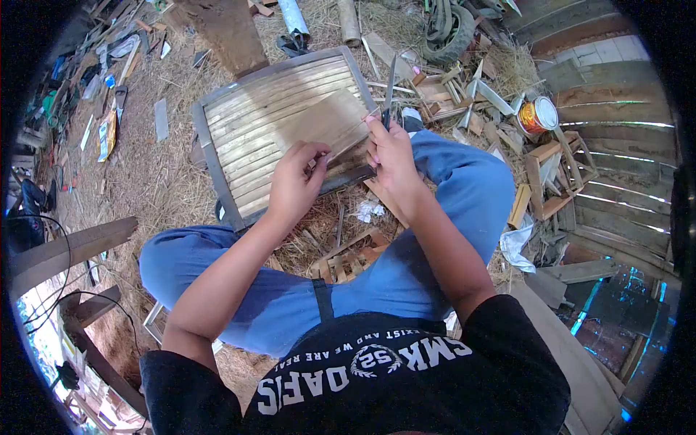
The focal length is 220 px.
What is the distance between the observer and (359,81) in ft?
1.460

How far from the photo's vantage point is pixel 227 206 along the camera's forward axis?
0.422 m

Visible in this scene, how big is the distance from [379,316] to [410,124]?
697mm

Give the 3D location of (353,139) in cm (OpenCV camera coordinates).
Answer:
(0.8, -15.9, 41.7)

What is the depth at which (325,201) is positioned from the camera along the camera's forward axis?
795 millimetres

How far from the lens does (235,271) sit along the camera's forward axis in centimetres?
27.8

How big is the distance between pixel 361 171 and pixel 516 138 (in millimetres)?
1081

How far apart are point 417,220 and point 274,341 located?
0.337 metres

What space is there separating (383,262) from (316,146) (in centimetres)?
27.1

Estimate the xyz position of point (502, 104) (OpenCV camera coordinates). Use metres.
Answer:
(0.757, -0.573, 0.795)

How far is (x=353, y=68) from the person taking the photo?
442 millimetres

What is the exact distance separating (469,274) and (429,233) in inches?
4.33

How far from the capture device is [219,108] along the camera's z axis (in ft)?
1.309

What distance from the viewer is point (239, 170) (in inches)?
16.85

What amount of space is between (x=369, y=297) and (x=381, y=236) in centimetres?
35.4

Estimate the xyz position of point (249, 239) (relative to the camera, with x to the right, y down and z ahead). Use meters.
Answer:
(-0.142, 0.027, 0.297)

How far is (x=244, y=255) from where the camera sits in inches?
11.31

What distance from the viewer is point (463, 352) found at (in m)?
0.192
